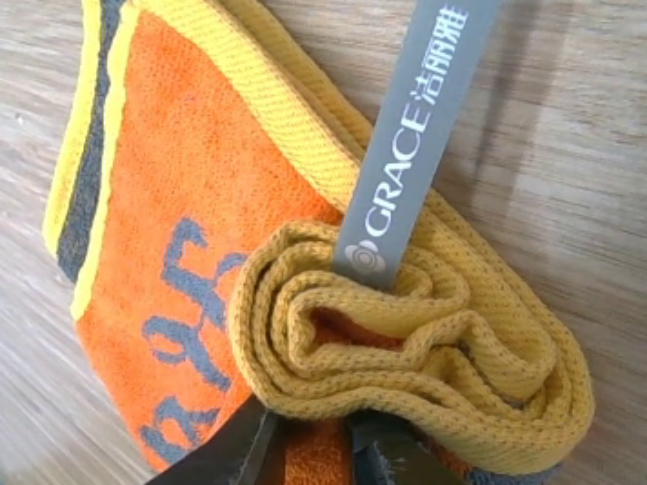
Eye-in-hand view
1. Tell me: the surface at [288, 44] or the yellow-orange towel at [197, 249], which is nearer the camera?
the surface at [288, 44]
2. Range to the grey label at [418, 102] in millimeters?
113 millimeters
3. What's the difference between how far the surface at [55, 31] is and how far the surface at [478, 382] is from the camera in millimeters?
115 millimeters
4. Check whether the surface at [602, 300] lies at a greater depth than the surface at [131, 349]. True or false?
false
